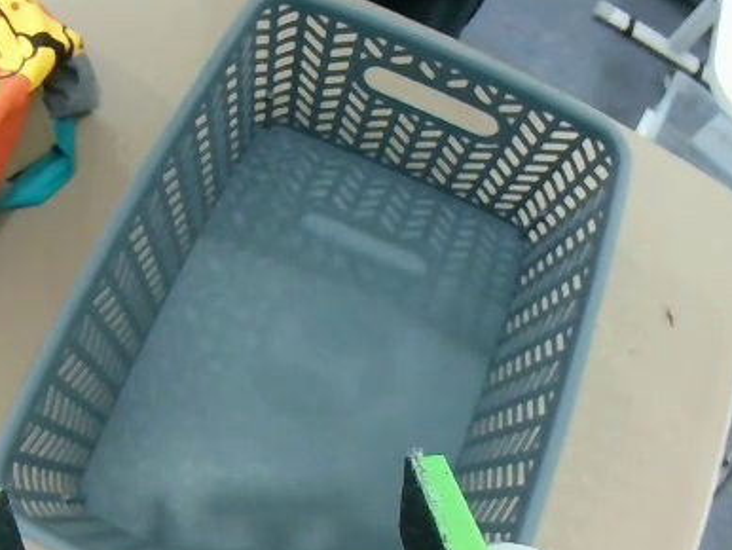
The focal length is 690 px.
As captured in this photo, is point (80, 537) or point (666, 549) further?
point (666, 549)

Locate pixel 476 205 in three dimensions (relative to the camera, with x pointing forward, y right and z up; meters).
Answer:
(0.453, 0.074, 0.046)

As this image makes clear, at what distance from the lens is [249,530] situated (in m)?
0.36

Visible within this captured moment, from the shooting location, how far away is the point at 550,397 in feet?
0.98

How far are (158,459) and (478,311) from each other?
213 millimetres

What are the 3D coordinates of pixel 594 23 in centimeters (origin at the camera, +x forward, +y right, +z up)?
(175.7, 63.3, 70.1)

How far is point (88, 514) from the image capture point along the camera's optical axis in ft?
1.11

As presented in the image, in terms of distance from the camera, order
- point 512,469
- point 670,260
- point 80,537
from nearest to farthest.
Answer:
point 80,537 → point 512,469 → point 670,260

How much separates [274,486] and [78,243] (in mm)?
192

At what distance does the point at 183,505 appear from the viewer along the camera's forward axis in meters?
0.35

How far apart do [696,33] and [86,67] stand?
1.73m

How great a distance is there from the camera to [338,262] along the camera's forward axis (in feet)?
1.39

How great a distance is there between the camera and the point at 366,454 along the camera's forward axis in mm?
384

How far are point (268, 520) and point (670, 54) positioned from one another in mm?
1801

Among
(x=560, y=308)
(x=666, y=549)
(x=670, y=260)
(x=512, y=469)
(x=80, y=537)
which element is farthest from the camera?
(x=670, y=260)

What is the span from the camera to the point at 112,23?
0.47 metres

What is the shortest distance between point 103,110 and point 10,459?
27.4 centimetres

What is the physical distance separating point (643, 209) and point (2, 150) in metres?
0.43

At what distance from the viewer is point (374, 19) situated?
349 millimetres

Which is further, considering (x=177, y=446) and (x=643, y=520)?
(x=643, y=520)

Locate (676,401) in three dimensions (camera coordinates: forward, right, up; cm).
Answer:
(43.4, 21.3, -8.4)

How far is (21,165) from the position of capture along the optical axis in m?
0.38
